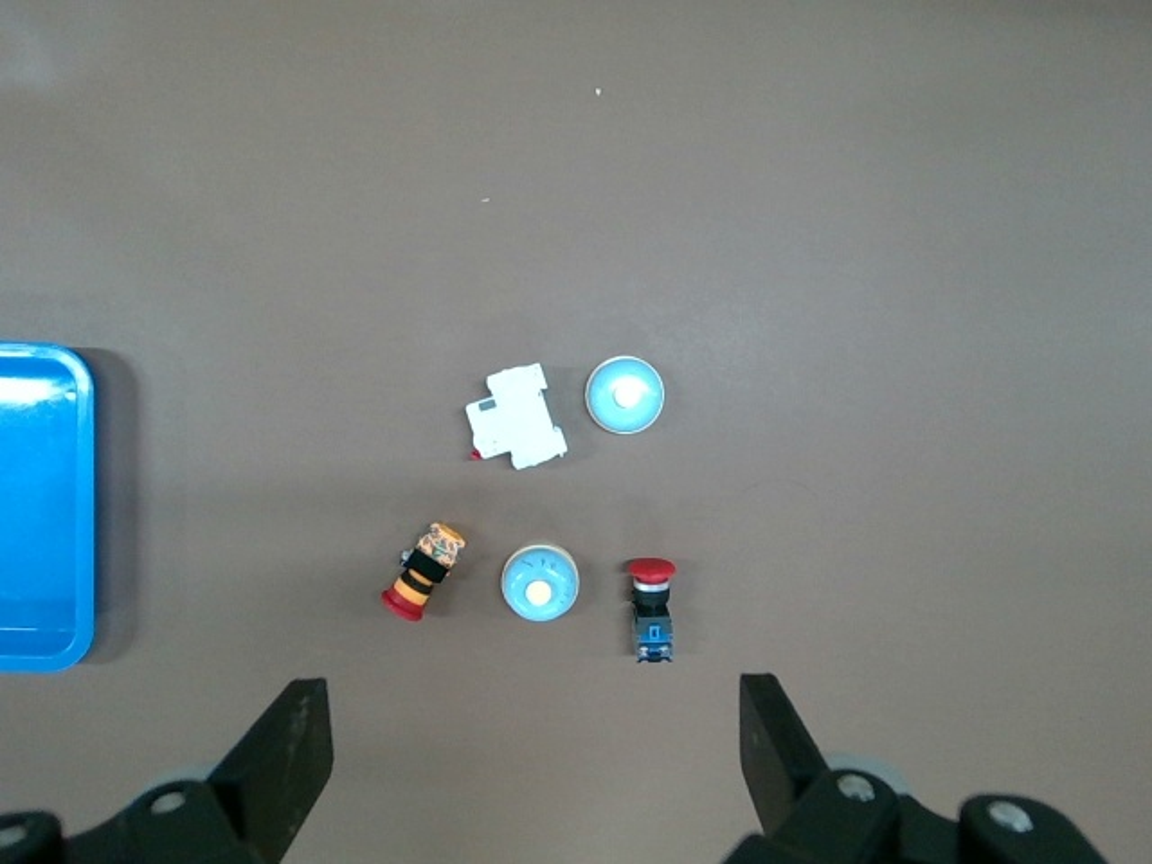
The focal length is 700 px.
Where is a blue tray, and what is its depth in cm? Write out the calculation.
Pixel: (45, 382)
Endpoints: (47, 346), (47, 670)
Span in pixels = 670 - 346 = 324 px
Real span ≈ 25.9 cm
Distance = focal length * real span / span in pixels = 700 * 25.9 / 324 = 56.0 cm
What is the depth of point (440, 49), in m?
0.563
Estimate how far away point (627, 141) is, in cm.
56.9
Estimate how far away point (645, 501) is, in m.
0.585
